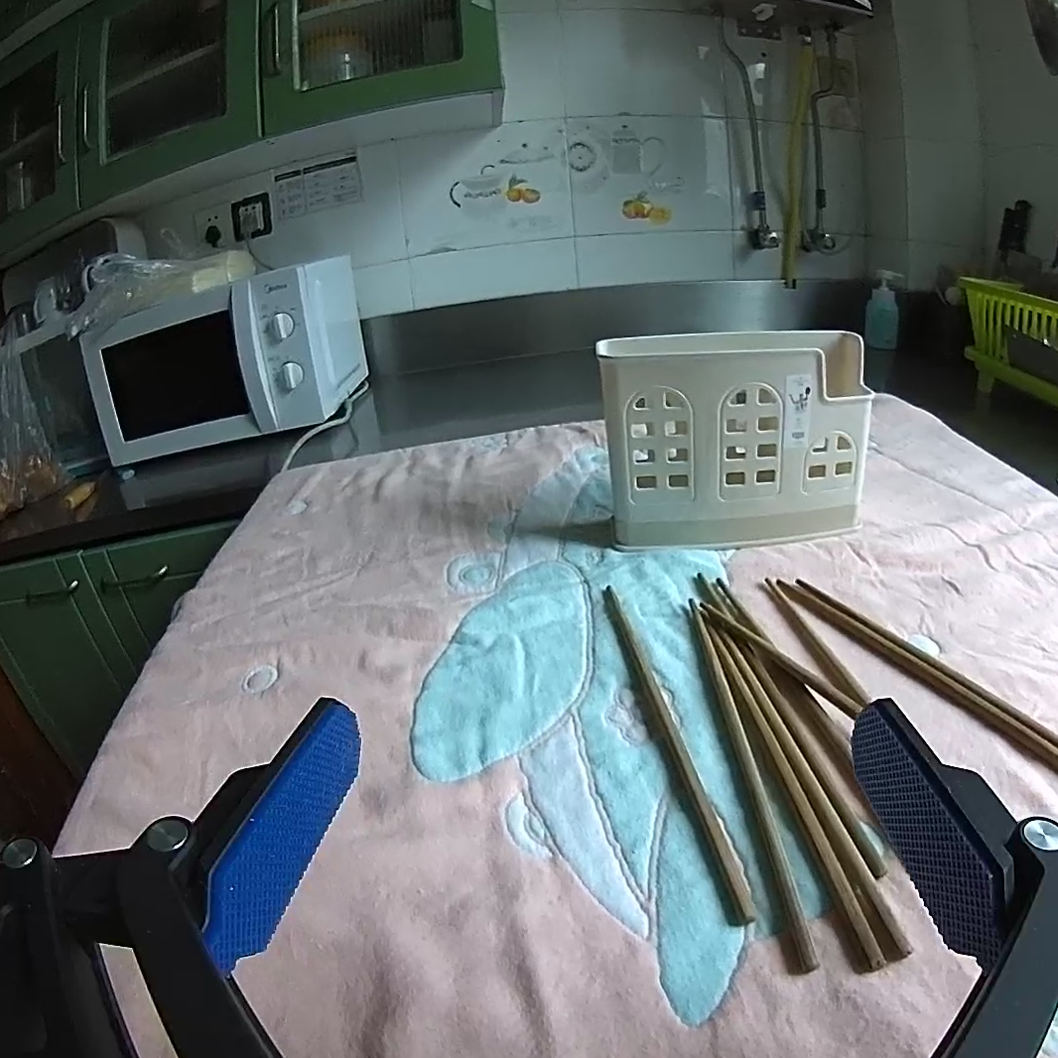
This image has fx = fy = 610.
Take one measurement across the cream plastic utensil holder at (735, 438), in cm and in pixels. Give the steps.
True size ~ 15.7 cm
Edges: (733, 334), (740, 546)
Size in pixels = sqrt((740 - 733)**2 + (546 - 334)**2) = 212 px
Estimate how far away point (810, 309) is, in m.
1.229
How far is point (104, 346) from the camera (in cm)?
69.4
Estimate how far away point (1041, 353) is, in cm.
67.3
